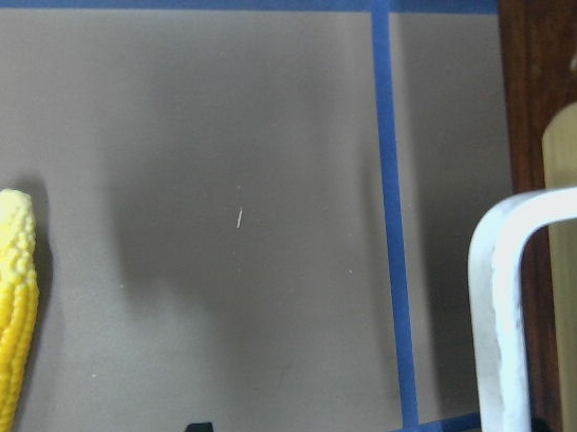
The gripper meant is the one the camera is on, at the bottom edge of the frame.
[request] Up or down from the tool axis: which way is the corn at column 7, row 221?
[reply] Up
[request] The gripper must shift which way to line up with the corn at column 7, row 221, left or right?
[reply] Left
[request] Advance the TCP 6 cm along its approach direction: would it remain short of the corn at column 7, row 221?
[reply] No
